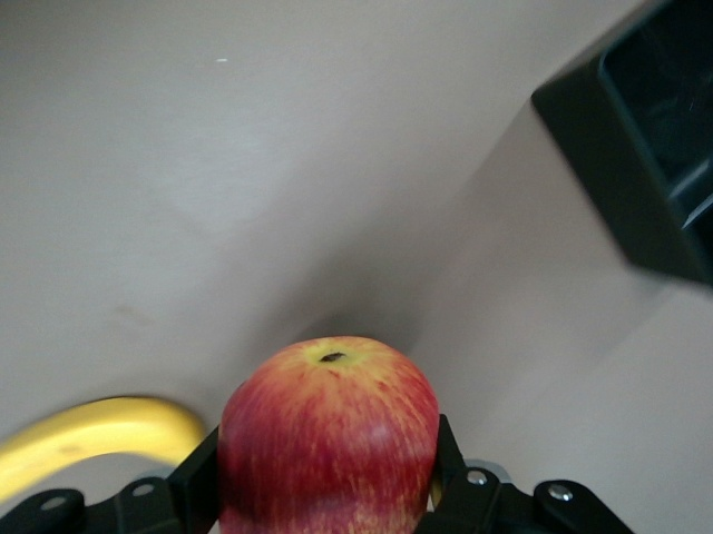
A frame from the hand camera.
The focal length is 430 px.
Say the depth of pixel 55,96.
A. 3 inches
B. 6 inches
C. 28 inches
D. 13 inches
D. 13 inches
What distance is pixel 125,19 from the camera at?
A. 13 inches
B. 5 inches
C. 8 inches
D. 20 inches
A. 13 inches
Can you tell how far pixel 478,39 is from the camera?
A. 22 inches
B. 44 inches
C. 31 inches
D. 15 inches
D. 15 inches
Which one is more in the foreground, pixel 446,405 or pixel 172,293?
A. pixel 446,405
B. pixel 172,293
B. pixel 172,293
